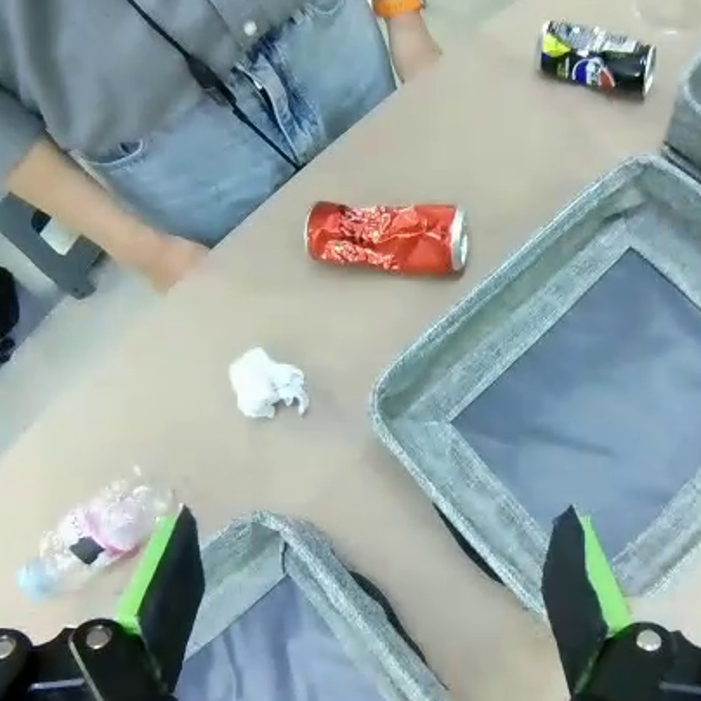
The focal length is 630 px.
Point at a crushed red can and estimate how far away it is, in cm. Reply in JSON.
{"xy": [394, 238], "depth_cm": 48.6}
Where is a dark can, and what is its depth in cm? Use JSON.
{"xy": [587, 56], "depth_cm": 50.2}
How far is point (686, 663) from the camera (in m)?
0.092
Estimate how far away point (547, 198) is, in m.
0.508
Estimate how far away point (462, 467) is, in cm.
44.9
